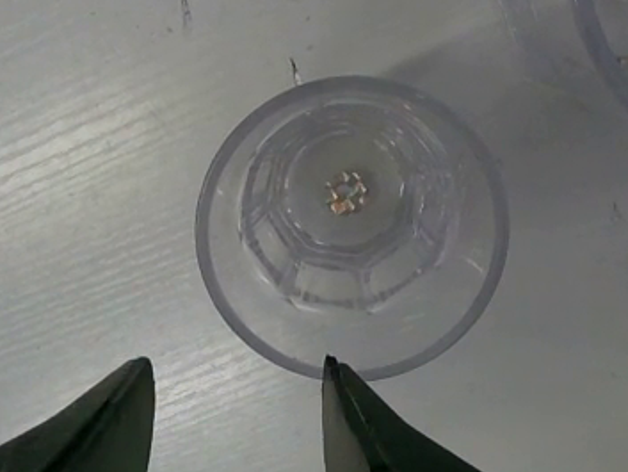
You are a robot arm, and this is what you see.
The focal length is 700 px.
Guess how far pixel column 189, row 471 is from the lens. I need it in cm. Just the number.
23.6
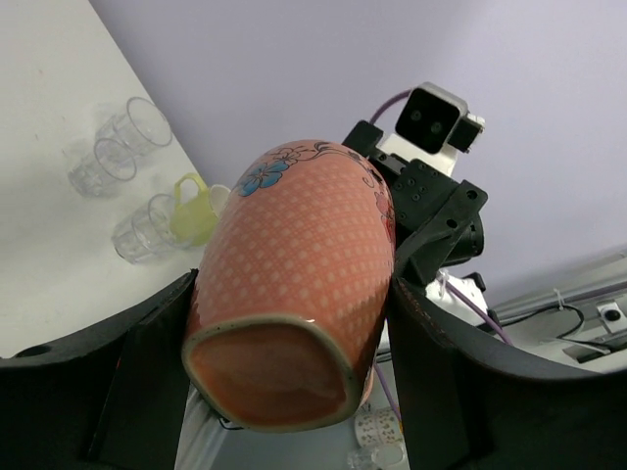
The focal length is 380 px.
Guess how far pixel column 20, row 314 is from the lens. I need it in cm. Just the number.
40.8
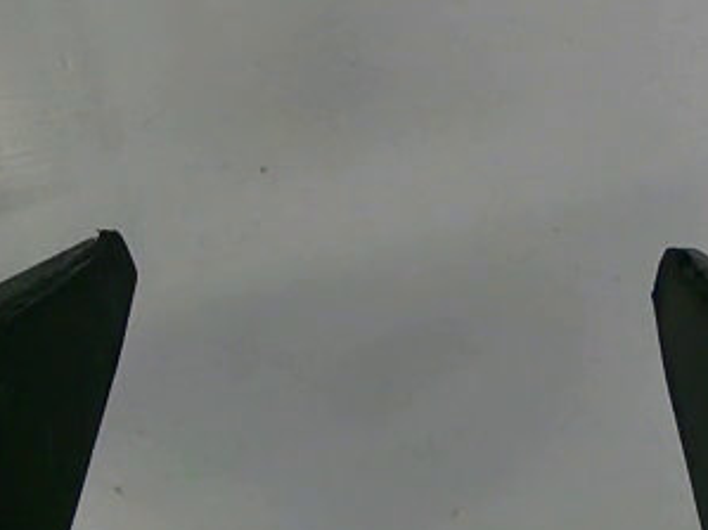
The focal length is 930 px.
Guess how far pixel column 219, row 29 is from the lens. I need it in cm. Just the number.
39.9
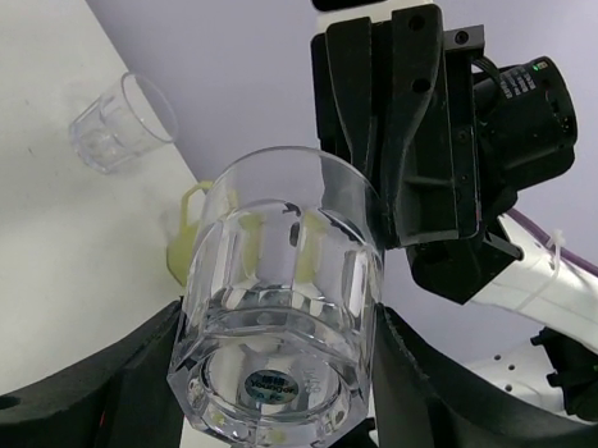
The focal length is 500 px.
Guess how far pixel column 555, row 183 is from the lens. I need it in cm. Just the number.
70.9
